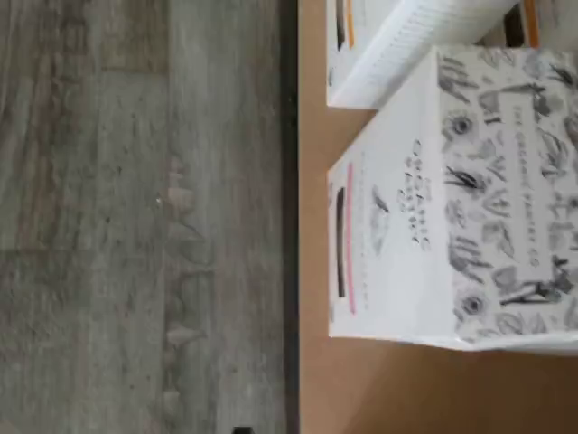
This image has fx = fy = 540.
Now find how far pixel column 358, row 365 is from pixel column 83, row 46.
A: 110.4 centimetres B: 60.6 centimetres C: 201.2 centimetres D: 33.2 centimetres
D: 33.2 centimetres
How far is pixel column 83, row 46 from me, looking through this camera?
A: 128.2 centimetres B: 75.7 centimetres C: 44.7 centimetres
C: 44.7 centimetres
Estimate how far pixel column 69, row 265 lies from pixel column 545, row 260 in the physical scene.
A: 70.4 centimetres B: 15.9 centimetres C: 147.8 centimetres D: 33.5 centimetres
D: 33.5 centimetres
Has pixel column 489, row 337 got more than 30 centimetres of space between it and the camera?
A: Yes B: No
B: No
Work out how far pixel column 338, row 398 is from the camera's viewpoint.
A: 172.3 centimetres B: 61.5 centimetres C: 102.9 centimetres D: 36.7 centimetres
D: 36.7 centimetres
